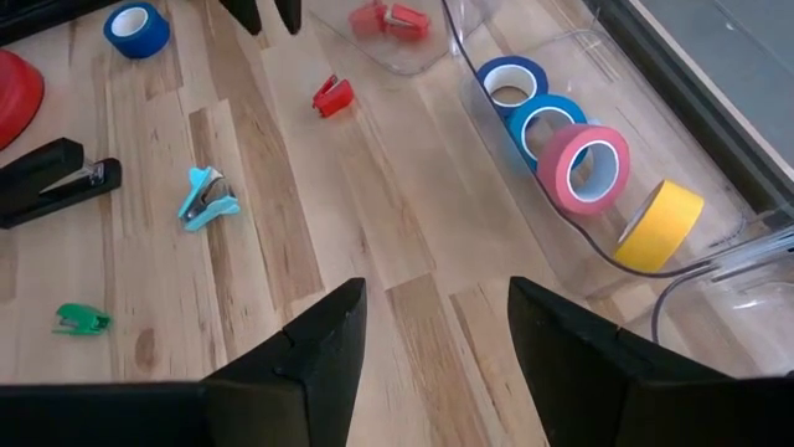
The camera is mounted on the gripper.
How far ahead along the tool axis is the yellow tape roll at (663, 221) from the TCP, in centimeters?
12.9cm along the approach axis.

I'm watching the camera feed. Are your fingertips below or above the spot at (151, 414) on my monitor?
The fingertips appear above the spot at (151, 414) in the photo.

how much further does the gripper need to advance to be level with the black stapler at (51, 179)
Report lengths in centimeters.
Looks like 25.5cm.

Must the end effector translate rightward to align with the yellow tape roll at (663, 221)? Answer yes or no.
yes

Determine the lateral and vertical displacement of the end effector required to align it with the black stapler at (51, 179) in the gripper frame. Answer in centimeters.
Go 32.8cm left and 3.3cm down.

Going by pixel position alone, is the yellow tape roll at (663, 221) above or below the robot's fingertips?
In the picture, the yellow tape roll at (663, 221) is above the robot's fingertips.

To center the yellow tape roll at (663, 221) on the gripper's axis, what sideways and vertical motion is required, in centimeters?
Go 14.4cm right and 2.7cm down.

